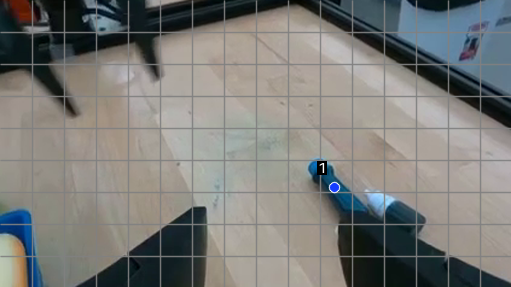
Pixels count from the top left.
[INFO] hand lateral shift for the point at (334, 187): 2.6 inches right.
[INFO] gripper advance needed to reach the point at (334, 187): 7.2 inches.
